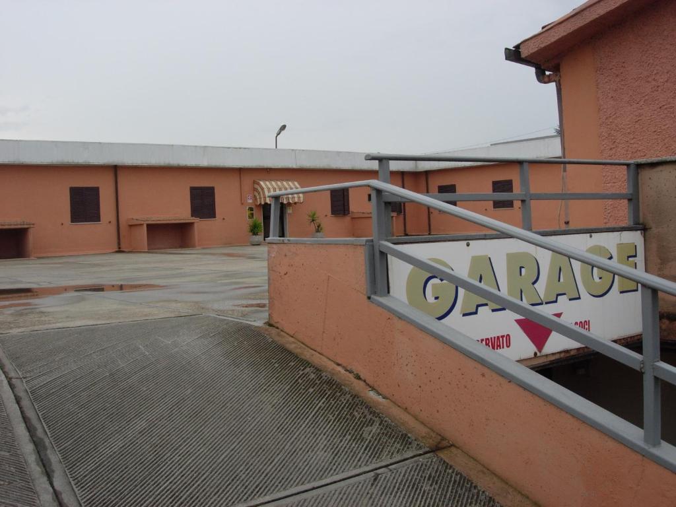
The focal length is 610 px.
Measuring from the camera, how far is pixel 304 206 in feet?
88.8

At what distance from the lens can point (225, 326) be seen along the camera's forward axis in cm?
501

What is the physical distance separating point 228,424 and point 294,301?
4.95 ft

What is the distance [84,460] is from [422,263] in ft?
6.67

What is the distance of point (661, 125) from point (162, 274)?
8504 mm

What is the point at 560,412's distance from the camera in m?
2.92

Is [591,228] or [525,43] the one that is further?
[525,43]

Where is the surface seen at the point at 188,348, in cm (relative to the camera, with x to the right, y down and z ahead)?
(-110, 70, 448)

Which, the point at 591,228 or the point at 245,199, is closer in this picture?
the point at 591,228

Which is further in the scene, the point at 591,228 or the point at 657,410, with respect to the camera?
the point at 591,228

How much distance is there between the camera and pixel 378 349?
154 inches

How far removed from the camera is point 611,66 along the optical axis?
7348mm

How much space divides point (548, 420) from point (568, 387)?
12.1 ft

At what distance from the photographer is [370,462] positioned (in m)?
3.18

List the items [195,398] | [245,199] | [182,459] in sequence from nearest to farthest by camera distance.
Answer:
[182,459]
[195,398]
[245,199]

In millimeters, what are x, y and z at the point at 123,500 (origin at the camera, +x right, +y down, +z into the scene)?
(-962, 1111, 2740)

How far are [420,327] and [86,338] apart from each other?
263 cm

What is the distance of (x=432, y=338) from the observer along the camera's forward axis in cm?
353

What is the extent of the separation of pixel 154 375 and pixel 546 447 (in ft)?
8.06

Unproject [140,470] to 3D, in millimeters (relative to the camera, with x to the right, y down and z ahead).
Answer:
(-965, 1059, 2979)

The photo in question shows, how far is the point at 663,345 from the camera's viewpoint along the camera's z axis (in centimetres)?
625

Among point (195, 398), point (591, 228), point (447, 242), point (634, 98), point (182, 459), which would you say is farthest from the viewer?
point (634, 98)

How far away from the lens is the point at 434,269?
3.35m
